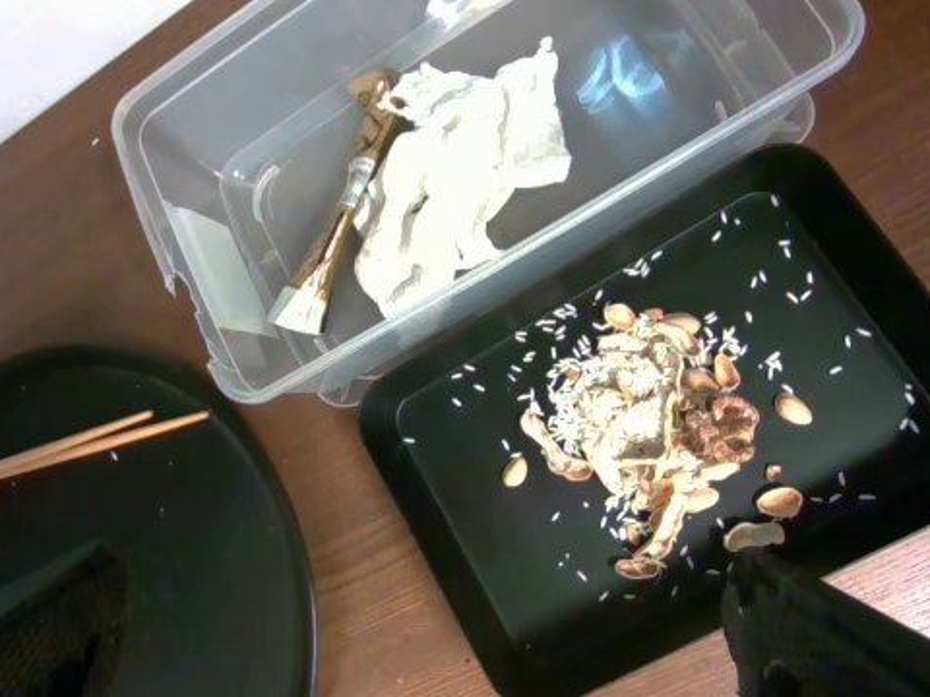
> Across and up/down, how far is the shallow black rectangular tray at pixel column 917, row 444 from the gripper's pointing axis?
Move the gripper 9.7 inches right and 4.0 inches down.
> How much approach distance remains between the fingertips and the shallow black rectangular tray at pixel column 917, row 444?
Approximately 7.6 inches.
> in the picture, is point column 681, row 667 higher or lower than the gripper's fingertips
Point column 681, row 667 is lower in the picture.
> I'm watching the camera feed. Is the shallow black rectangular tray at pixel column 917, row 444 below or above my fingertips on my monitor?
The shallow black rectangular tray at pixel column 917, row 444 appears above the fingertips in the picture.
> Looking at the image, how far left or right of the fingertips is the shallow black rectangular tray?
About 9.7 inches right.
